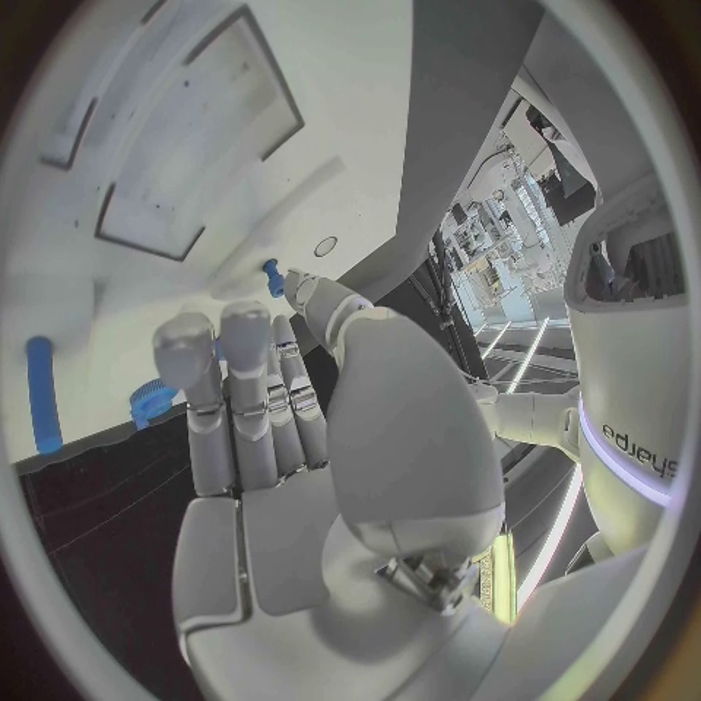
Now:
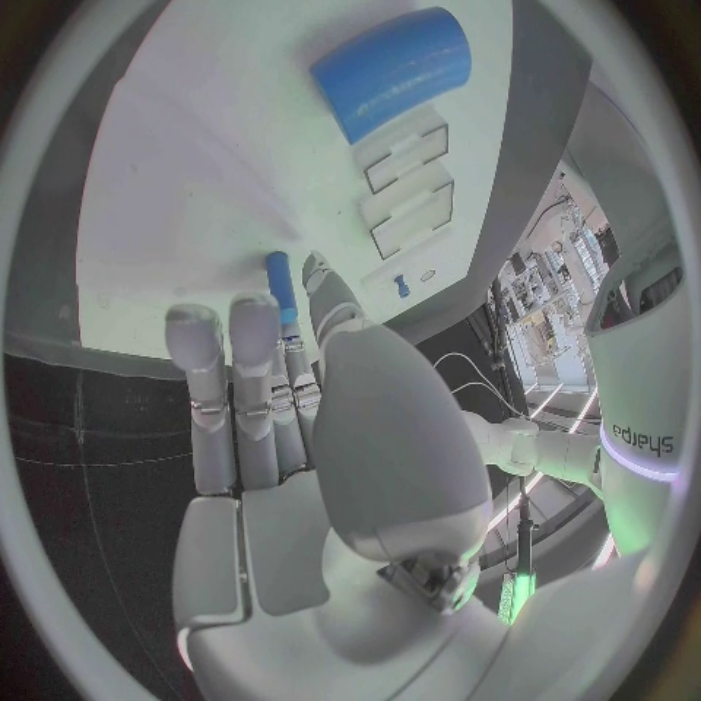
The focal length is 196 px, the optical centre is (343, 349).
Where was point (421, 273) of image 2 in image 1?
[316, 243]
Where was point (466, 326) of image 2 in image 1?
[409, 287]
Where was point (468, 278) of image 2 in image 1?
[397, 237]
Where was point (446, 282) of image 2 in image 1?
[366, 247]
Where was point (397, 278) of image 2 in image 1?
[268, 266]
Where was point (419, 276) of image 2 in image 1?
[314, 251]
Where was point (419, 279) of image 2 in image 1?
[316, 254]
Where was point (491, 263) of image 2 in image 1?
[429, 213]
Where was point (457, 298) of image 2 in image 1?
[390, 262]
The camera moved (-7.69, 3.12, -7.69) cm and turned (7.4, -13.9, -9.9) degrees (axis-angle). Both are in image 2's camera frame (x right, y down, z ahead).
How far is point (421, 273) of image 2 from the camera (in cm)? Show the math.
Same point in image 1: (316, 243)
Lens distortion: too large to triangulate
Estimated depth ~ 23.7 cm
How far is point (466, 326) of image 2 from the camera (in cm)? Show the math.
Same point in image 1: (409, 287)
Lens distortion: too large to triangulate
Estimated depth ~ 69.0 cm
